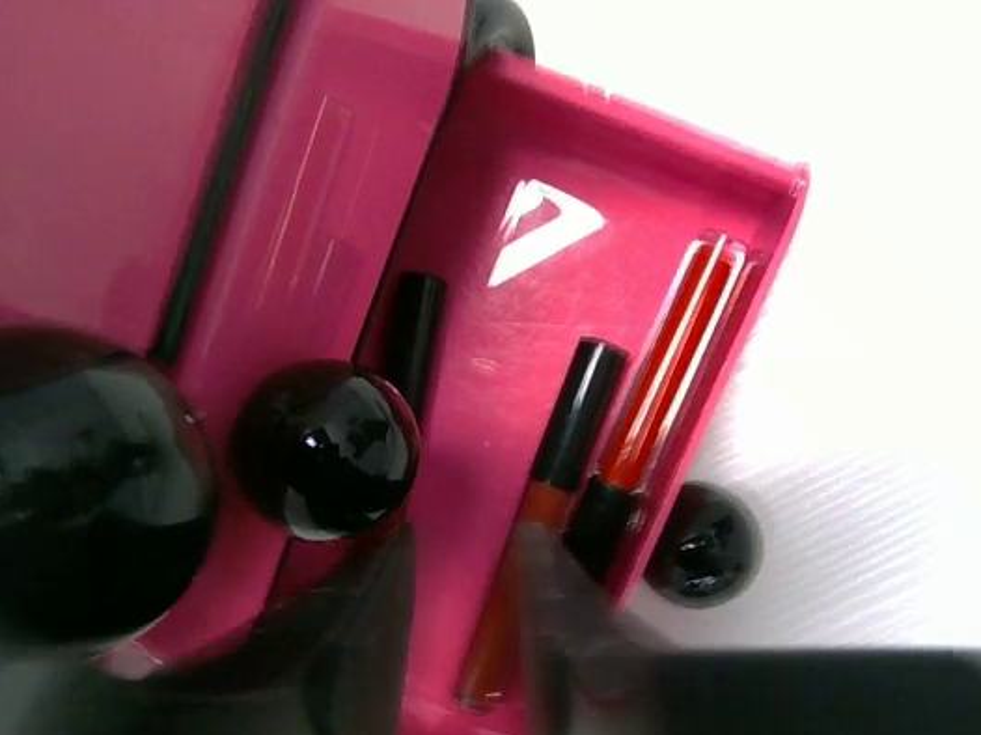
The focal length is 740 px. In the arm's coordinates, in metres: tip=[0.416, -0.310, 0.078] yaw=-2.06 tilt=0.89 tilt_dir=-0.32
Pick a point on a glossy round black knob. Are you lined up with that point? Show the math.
Glossy round black knob: at (329, 450)
Spot straight below the gripper: (509, 514)
Offset right in the image ~ -0.011 m
Offset up in the image ~ 0.018 m
Image right, in the arm's axes = (cos(yaw), sin(yaw)) = (cos(-2.06), sin(-2.06)) = (-0.470, -0.883)
Image up, in the arm's axes = (-sin(yaw), cos(yaw)) = (0.883, -0.470)
Move = offset right * image right + offset up * image up = -0.011 * (-0.470, -0.883) + 0.018 * (0.883, -0.470) = (0.021, 0.001) m
Target = tip + move = (0.416, -0.310) + (0.021, 0.001) = (0.437, -0.309) m
Length of the move = sqrt(0.021**2 + 0.001**2) = 0.021 m
Lined up (within 0.02 m)? 0.021 >= 0.02, so no
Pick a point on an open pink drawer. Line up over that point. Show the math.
Open pink drawer: at (730, 208)
Spot straight below the gripper: (509, 514)
Offset right in the image ~ 0.055 m
Offset up in the image ~ 0.073 m
Image right, in the arm's axes = (cos(yaw), sin(yaw)) = (cos(-2.06), sin(-2.06)) = (-0.470, -0.883)
Image up, in the arm's axes = (-sin(yaw), cos(yaw)) = (0.883, -0.470)
Move = offset right * image right + offset up * image up = 0.055 * (-0.470, -0.883) + 0.073 * (0.883, -0.470) = (0.039, -0.083) m
Target = tip + move = (0.416, -0.310) + (0.039, -0.083) = (0.455, -0.393) m
Length of the move = sqrt(0.039**2 + (-0.083)**2) = 0.092 m
Lined up to begin with (within 0.02 m)? 0.092 >= 0.02, so no
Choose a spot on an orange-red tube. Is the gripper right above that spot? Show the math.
Orange-red tube: at (664, 383)
Spot straight below the gripper: (509, 514)
Offset right in the image ~ 0.040 m
Offset up in the image ~ 0.034 m
Image right, in the arm's axes = (cos(yaw), sin(yaw)) = (cos(-2.06), sin(-2.06)) = (-0.470, -0.883)
Image up, in the arm's axes = (-sin(yaw), cos(yaw)) = (0.883, -0.470)
Move = offset right * image right + offset up * image up = 0.040 * (-0.470, -0.883) + 0.034 * (0.883, -0.470) = (0.011, -0.051) m
Target = tip + move = (0.416, -0.310) + (0.011, -0.051) = (0.427, -0.361) m
Length of the move = sqrt(0.011**2 + (-0.051)**2) = 0.052 m
Lined up (within 0.02 m)? 0.052 >= 0.02, so no
